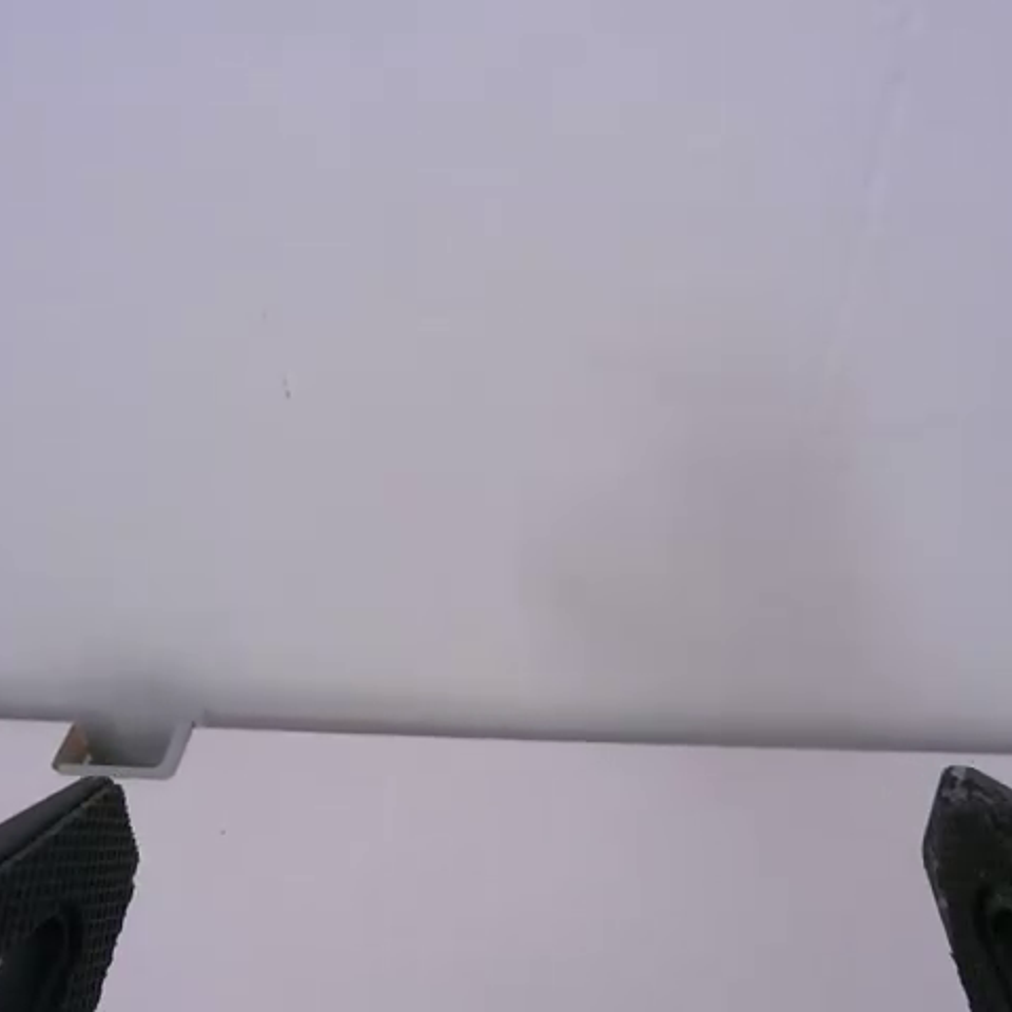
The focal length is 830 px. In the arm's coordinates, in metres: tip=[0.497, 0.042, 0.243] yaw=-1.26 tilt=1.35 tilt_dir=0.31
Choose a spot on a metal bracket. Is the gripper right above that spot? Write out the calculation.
Metal bracket: at (123, 753)
Spot straight below the gripper: below the image
Offset right in the image ≈ -0.231 m
Offset up in the image ≈ 0.228 m
Image right, in the arm's axes = (cos(yaw), sin(yaw)) = (cos(-1.26), sin(-1.26)) = (0.306, -0.952)
Image up, in the arm's axes = (-sin(yaw), cos(yaw)) = (0.952, 0.306)
Move = offset right × image right + offset up × image up = -0.231 × (0.306, -0.952) + 0.228 × (0.952, 0.306) = (0.146, 0.290) m
New position = tip + move = (0.497, 0.042) + (0.146, 0.290) = (0.643, 0.332) m
Length of the move = √(0.146² + 0.290²) = 0.325 m
Lined up (within 0.02 m)? 0.325 ≥ 0.02, so no
